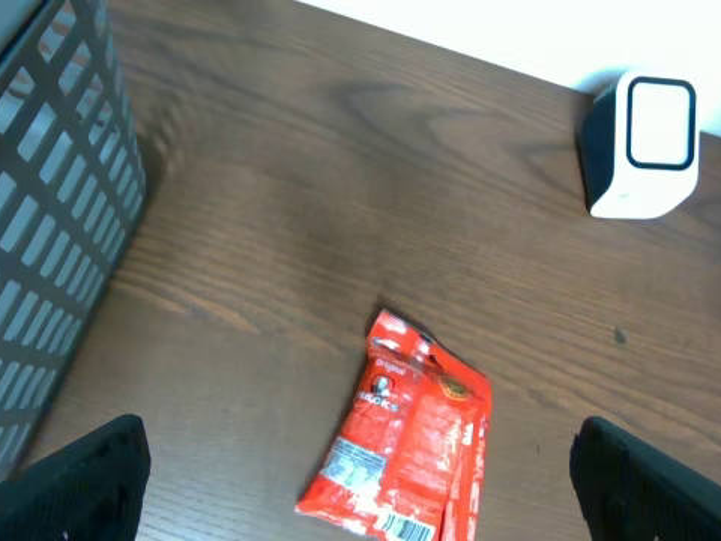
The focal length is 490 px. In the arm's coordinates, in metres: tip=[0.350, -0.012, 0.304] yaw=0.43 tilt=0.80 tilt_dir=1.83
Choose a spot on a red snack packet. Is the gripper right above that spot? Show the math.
Red snack packet: pixel (394, 489)
Spot straight below the gripper: (283, 438)
Error right in the picture ≈ 0.083 m
Error up in the picture ≈ -0.035 m
Picture right, in the arm's axes = (cos(yaw), sin(yaw)) = (cos(0.43), sin(0.43)) = (0.909, 0.417)
Picture up, in the arm's axes = (-sin(yaw), cos(yaw)) = (-0.417, 0.909)
Move = error right × picture right + error up × picture up = 0.083 × (0.909, 0.417) + (-0.035) × (-0.417, 0.909) = (0.090, 0.003) m
Goal = tip + move = (0.350, -0.012) + (0.090, 0.003) = (0.440, -0.009) m
Length of the move = √(0.090² + 0.003²) = 0.090 m
Lined up (within 0.02 m)? 0.090 ≥ 0.02, so no
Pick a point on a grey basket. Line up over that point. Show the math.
Grey basket: pixel (11, 182)
Spot straight below the gripper: (283, 438)
Error right in the picture ≈ -0.131 m
Error up in the picture ≈ 0.102 m
Picture right, in the arm's axes = (cos(yaw), sin(yaw)) = (cos(0.43), sin(0.43)) = (0.909, 0.417)
Picture up, in the arm's axes = (-sin(yaw), cos(yaw)) = (-0.417, 0.909)
Move = error right × picture right + error up × picture up = -0.131 × (0.909, 0.417) + 0.102 × (-0.417, 0.909) = (-0.162, 0.038) m
Goal = tip + move = (0.350, -0.012) + (-0.162, 0.038) = (0.188, 0.026) m
Length of the move = √((-0.162)² + 0.038²) = 0.166 m
Already lined up (within 0.02 m)? 0.166 ≥ 0.02, so no
